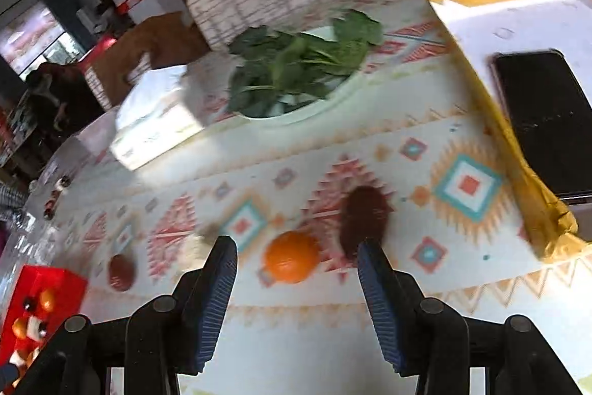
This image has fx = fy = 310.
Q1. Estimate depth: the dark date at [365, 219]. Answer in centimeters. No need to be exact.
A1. 19 cm

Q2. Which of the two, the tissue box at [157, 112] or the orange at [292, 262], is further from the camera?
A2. the tissue box

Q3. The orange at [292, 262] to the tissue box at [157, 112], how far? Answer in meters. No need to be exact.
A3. 0.30 m

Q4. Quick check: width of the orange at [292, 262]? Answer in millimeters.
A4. 34 mm

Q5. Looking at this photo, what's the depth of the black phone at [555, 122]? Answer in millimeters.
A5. 167 mm

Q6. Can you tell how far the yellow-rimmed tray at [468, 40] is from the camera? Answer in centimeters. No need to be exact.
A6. 28 cm

